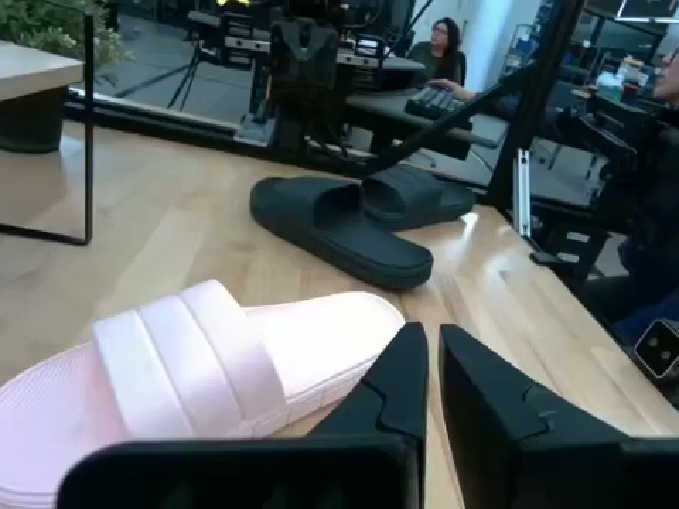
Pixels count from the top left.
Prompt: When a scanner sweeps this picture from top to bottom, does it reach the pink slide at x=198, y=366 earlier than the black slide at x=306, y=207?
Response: No

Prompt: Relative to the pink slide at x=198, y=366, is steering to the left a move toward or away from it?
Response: Toward

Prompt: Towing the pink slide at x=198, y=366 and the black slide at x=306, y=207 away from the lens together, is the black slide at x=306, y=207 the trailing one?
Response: No

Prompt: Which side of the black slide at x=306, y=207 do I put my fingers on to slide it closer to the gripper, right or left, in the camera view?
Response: Left

